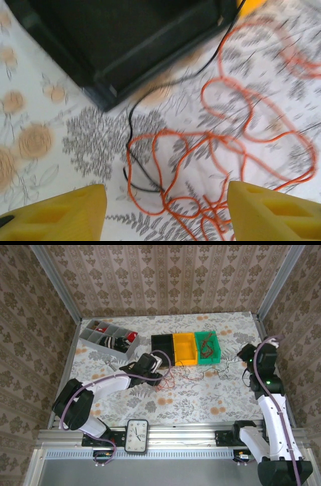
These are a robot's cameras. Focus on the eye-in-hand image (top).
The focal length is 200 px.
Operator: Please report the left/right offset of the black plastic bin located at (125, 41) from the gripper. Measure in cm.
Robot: 3.4 cm left to line up with the black plastic bin located at (125, 41).
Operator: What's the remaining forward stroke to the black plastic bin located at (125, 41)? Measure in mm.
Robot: I'd say 112 mm.
